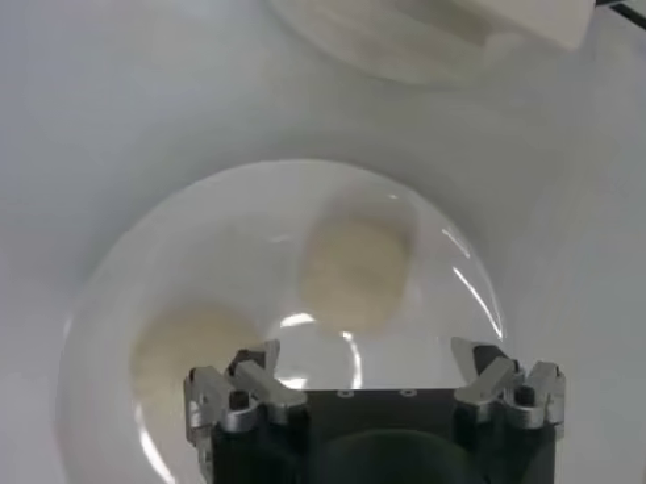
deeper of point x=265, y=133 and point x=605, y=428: Point x=605, y=428
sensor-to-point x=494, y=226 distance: 0.341m
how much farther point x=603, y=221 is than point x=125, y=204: 0.066m
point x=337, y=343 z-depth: 0.318m
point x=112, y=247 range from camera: 0.292m
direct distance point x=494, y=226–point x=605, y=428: 0.215m
